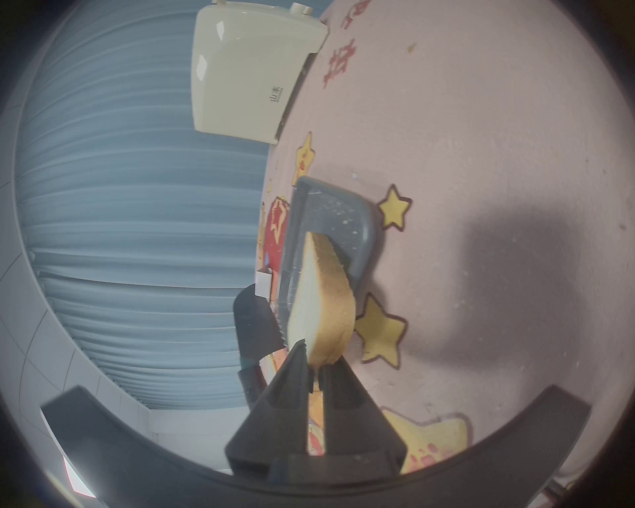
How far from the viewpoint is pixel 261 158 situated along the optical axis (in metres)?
0.782

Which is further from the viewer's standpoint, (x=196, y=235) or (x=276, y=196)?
(x=196, y=235)

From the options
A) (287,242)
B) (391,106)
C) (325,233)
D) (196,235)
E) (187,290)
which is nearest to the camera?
(391,106)

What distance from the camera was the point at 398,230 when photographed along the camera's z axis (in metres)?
0.066

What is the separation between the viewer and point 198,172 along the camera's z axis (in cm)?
68.8

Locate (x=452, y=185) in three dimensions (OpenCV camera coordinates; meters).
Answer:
(0.043, -0.022, 0.044)

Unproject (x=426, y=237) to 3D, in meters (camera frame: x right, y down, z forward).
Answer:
(0.038, -0.006, 0.054)

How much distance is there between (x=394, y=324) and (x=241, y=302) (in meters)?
0.274

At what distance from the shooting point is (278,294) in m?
0.191

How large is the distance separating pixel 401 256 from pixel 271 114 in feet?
0.957

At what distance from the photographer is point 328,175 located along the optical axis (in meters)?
0.117

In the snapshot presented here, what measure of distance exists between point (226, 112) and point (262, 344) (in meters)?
0.348

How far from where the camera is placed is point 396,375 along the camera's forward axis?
6.1 centimetres

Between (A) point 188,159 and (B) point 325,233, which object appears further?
(A) point 188,159

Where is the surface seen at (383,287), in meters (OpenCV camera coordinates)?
(0.029, 0.015, 0.073)

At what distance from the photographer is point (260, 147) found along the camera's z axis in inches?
29.65

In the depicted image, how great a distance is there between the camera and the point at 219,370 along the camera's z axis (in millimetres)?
1555

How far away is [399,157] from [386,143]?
1.2 centimetres

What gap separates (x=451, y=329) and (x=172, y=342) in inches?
72.55

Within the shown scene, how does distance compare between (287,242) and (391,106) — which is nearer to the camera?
(391,106)

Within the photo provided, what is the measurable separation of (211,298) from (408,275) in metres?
1.283

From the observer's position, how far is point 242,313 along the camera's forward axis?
25.4cm

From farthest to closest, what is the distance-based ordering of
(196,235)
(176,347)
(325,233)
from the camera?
1. (176,347)
2. (196,235)
3. (325,233)
